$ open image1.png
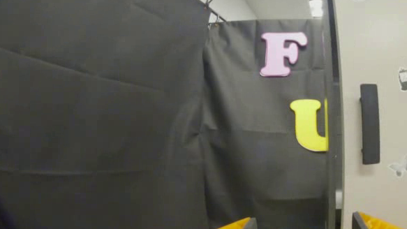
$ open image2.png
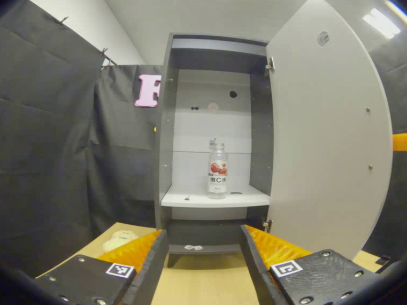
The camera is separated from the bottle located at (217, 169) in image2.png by 546 mm.
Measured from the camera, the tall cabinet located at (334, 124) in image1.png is 382 mm away.
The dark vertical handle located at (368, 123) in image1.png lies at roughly 291 mm from the camera.
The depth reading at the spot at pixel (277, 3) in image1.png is 2691 mm.
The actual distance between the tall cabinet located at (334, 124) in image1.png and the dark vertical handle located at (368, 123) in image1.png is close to 92 mm.
